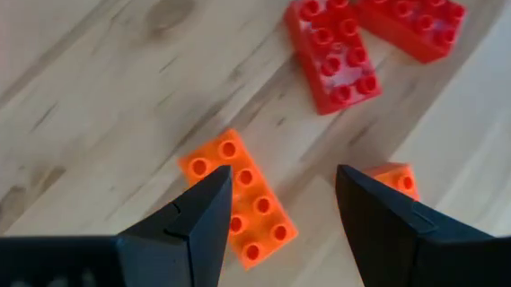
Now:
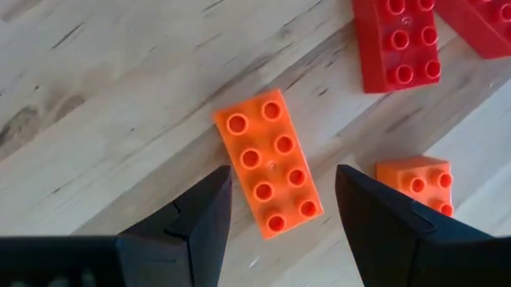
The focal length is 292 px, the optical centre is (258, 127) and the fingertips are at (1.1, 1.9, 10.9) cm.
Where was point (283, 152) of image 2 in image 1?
[246, 184]
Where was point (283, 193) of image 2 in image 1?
[253, 223]
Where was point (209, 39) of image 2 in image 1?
[168, 95]
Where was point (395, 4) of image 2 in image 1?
[322, 36]
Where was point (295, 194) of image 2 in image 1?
[265, 221]
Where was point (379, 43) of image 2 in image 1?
[317, 70]
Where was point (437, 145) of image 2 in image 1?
[400, 150]
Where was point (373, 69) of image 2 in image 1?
[319, 93]
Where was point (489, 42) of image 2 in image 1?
[421, 49]
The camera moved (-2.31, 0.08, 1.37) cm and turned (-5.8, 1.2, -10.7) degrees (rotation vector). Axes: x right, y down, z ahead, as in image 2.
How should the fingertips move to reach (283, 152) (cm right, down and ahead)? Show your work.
Match in image 1: (246, 184)
Lens distortion: small
With the camera's turn undone = (246, 184) rotated by (5.8, -1.2, 10.7) degrees = (233, 150)
Parallax in x = 233 - 283 = -50 px
Pixels from centre = 233 - 258 = -25 px
Depth = (focal length * move right - pixels from centre * move ahead) / parallax = (292 * (-2.31) - (-25) * 1.37) / (-50) = (-674.52 - (-34.25)) / (-50) = -640.27 / (-50) = 12.8 cm
Right of the camera = (x - centre x) * depth / focal length = (283 - 258) * 12.8 / 292 = 1.1 cm
Down from the camera = (y - centre y) * depth / focal length = (152 - 127) * 12.8 / 292 = 1.1 cm
From the fingertips = (right, down, depth) - fingertips = (1.1, 1.1, 12.8) - (1.1, 1.9, 10.9) = (0.0, -0.8, 1.9) cm
Between the fingers? no
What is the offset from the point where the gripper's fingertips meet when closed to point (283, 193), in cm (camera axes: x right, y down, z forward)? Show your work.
Match in image 1: (253, 223)
Lens distortion: small
With the camera's turn undone = (253, 223) rotated by (5.8, -1.2, 10.7) degrees = (233, 188)
Parallax in x = 233 - 283 = -50 px
Pixels from centre = 233 - 258 = -25 px
Depth = (focal length * move right - pixels from centre * move ahead) / parallax = (292 * (-2.31) - (-25) * 1.37) / (-50) = (-674.52 - (-34.25)) / (-50) = -640.27 / (-50) = 12.8 cm
Right of the camera = (x - centre x) * depth / focal length = (283 - 258) * 12.8 / 292 = 1.1 cm
Down from the camera = (y - centre y) * depth / focal length = (193 - 127) * 12.8 / 292 = 2.9 cm
From the fingertips = (right, down, depth) - fingertips = (1.1, 2.9, 12.8) - (1.1, 1.9, 10.9) = (0.0, 1.0, 1.9) cm
Between the fingers? maybe
